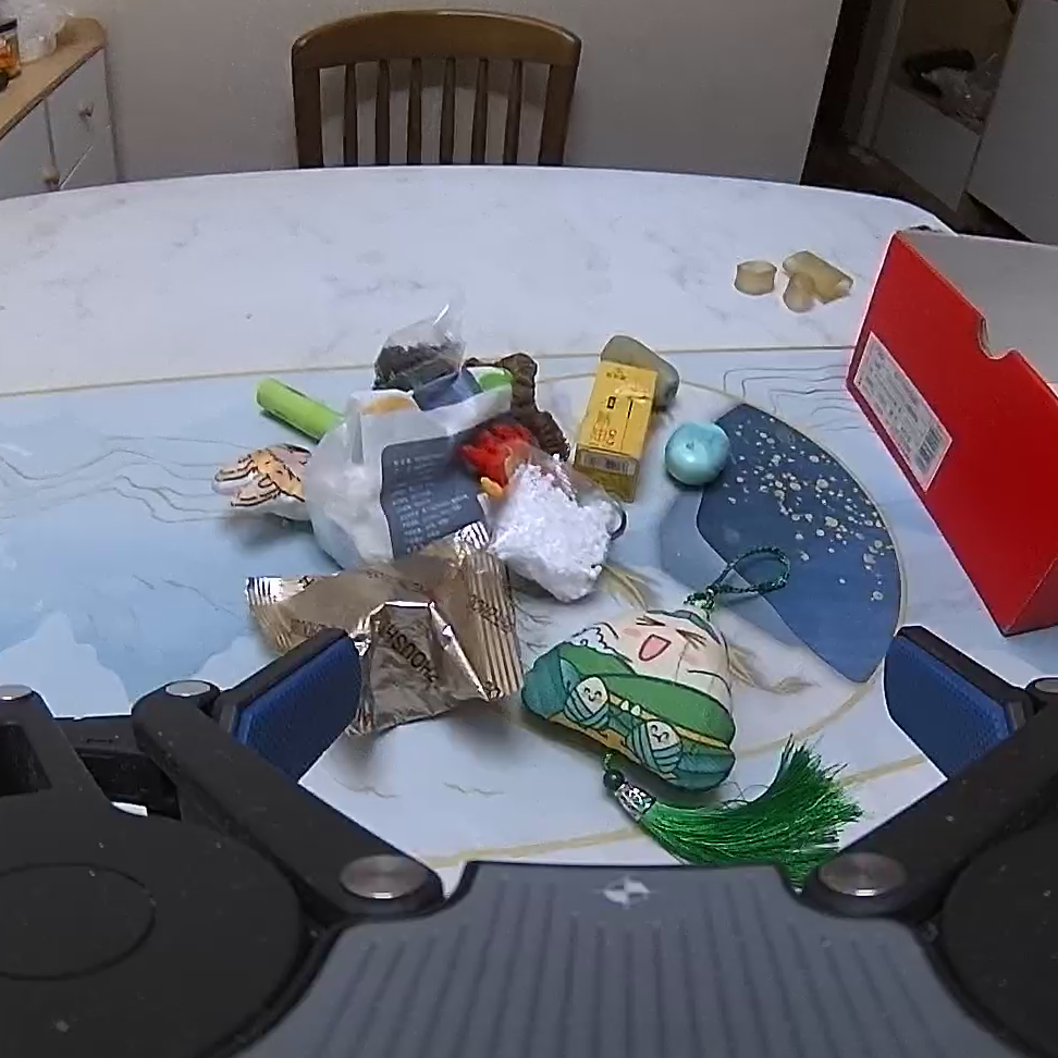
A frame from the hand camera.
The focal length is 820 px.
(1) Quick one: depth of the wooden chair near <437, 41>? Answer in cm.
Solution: Around 111.9 cm.
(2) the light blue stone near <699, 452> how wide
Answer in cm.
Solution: Around 3.3 cm.
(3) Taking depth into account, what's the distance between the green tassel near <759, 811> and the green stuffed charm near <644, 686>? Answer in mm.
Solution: Around 64 mm.
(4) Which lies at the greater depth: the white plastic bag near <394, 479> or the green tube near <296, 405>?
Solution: The green tube.
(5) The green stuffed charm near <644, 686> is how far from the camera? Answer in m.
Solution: Around 0.271 m.
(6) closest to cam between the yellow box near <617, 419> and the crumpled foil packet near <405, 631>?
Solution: The crumpled foil packet.
